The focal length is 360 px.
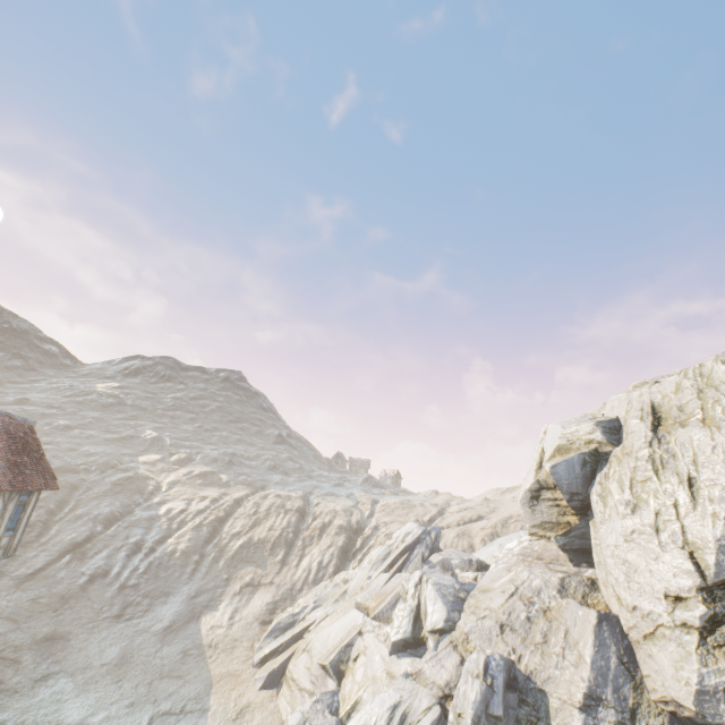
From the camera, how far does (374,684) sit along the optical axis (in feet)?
68.4

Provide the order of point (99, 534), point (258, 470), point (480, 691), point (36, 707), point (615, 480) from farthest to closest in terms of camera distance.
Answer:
point (258, 470) > point (99, 534) > point (36, 707) > point (615, 480) > point (480, 691)

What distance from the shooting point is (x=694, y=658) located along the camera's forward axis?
1277 centimetres

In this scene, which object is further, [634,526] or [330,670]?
[330,670]

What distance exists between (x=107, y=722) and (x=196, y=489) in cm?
3390

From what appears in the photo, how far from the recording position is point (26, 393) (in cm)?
7388

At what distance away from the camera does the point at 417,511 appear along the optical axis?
55.0m

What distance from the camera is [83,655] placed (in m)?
25.4

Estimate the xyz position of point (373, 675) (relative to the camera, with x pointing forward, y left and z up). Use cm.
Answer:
(2144, -64, -1852)

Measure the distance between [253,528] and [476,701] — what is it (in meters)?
34.2

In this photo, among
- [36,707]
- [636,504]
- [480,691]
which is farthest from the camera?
[36,707]

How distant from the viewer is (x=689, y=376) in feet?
58.2

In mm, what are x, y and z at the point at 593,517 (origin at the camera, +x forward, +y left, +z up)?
(21000, -13355, -8958)

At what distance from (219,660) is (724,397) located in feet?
114

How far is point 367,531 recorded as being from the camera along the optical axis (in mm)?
45438

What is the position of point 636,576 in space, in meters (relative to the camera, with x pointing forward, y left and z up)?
(16.00, -12.07, -9.43)

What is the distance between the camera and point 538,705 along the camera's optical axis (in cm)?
1584

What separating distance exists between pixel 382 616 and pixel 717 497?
21.1 m

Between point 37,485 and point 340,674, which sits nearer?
point 37,485

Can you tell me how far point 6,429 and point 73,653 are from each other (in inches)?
788

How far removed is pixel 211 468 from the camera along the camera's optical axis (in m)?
62.6

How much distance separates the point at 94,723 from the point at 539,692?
2433cm

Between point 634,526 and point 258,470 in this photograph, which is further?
point 258,470
